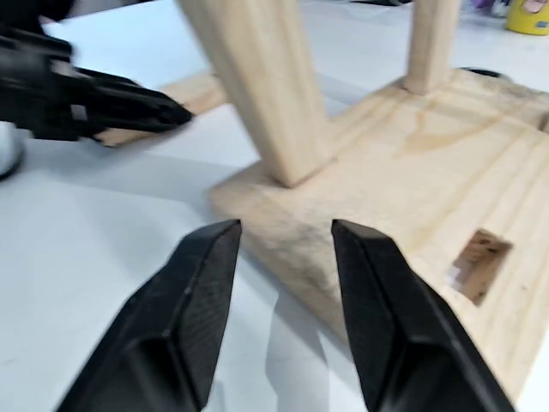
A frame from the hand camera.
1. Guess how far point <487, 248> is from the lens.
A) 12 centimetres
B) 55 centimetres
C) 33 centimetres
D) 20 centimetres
A) 12 centimetres
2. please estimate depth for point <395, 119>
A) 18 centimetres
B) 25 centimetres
A) 18 centimetres
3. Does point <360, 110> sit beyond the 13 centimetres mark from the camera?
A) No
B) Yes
B) Yes
